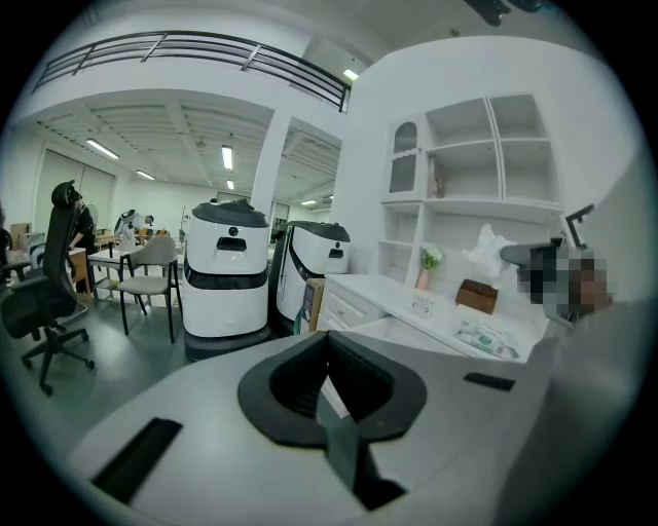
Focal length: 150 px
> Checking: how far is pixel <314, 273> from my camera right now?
119cm
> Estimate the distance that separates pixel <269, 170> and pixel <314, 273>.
124cm
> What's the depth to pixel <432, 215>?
85cm
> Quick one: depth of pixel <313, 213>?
462cm
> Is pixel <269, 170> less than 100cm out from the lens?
No
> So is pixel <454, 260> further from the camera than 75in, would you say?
No
